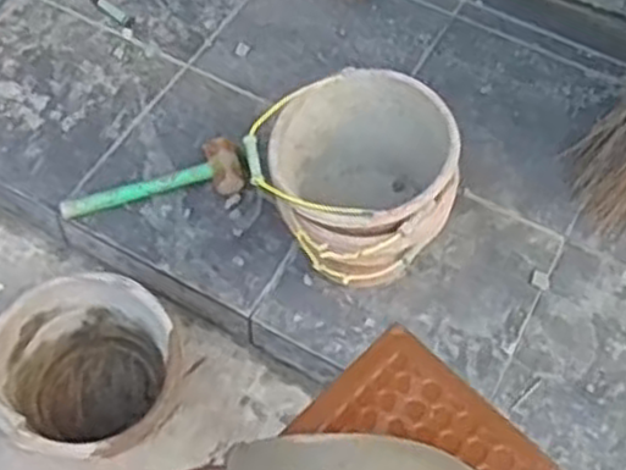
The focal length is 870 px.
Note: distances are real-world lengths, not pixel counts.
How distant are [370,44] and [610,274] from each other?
664 millimetres

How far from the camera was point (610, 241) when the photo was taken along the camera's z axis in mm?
1548

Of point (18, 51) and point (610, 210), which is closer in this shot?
point (610, 210)

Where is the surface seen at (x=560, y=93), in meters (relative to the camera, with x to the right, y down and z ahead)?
(0.503, -0.287, 1.737)

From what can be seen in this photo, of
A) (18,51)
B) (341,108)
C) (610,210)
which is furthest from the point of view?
(18,51)

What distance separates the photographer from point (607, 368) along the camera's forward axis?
4.694 feet

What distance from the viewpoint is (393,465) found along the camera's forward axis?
0.307 m

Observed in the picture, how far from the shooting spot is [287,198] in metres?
1.272

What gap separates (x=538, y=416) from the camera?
4.563 ft

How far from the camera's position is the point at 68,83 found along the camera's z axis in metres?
1.726

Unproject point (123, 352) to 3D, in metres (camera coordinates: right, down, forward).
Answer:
(-0.324, 0.198, 1.547)

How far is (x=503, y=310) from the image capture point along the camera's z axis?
148.3 centimetres

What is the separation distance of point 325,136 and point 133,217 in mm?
396

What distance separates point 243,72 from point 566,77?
66.5 cm

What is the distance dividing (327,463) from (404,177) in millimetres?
1220

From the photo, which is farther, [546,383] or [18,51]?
[18,51]

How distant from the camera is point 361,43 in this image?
1.781 m

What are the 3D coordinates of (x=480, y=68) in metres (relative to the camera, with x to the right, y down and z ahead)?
(0.345, -0.343, 1.768)

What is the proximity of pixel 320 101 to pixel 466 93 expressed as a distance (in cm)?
46.2

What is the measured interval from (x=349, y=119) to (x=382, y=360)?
110.0 centimetres

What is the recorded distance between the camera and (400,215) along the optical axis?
1249 millimetres

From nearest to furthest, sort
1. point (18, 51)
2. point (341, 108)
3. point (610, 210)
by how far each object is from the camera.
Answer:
point (341, 108), point (610, 210), point (18, 51)
